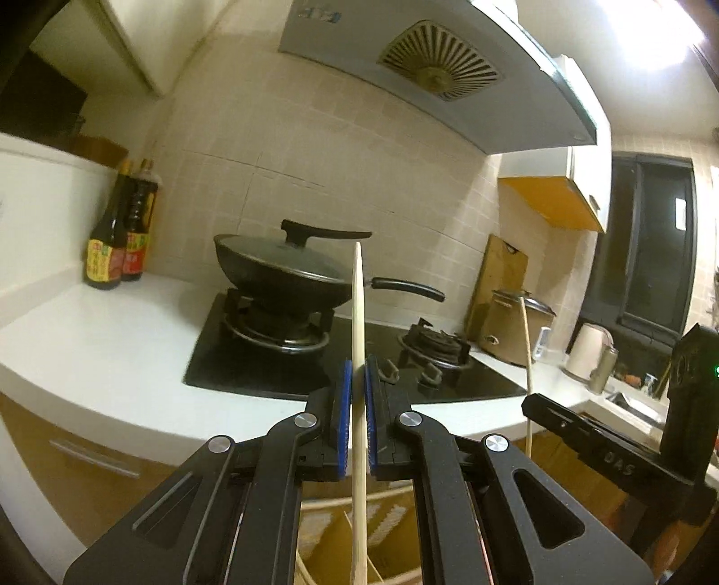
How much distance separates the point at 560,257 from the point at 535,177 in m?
0.57

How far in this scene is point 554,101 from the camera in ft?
1.49

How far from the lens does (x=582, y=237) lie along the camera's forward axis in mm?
1068

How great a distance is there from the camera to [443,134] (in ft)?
2.80

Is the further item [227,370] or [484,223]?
[484,223]

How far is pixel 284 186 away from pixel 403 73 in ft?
1.66

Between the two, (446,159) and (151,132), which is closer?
(151,132)

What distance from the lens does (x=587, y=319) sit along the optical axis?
119.9cm

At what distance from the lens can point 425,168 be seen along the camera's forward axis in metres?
0.86

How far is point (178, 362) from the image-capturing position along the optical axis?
1.006 ft

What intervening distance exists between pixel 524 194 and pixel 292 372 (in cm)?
120.5

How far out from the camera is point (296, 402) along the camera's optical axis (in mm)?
330

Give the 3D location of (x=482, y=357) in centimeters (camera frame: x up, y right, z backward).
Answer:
(-19.5, 40.7, -83.0)

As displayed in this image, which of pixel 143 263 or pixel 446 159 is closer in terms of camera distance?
pixel 143 263

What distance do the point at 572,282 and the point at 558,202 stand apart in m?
0.46

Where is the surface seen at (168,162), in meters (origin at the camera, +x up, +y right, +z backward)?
(0.381, -0.533, -0.566)

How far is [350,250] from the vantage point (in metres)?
0.84

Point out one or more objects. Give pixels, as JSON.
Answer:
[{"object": "slotted basket", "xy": [396, 540]}]
